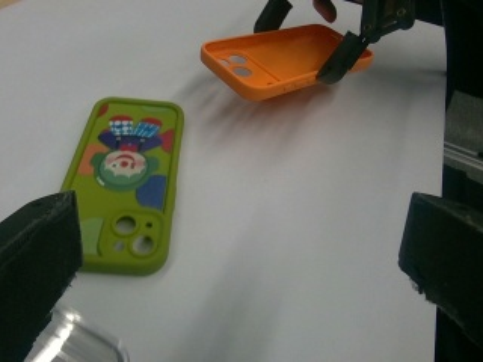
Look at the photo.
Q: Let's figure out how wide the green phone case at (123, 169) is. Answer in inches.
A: 2.9 in.
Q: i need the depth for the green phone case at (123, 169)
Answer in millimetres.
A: 233 mm.
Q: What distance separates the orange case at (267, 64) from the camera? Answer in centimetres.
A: 28.3 cm.
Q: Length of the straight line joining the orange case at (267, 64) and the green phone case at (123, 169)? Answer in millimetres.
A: 154 mm.
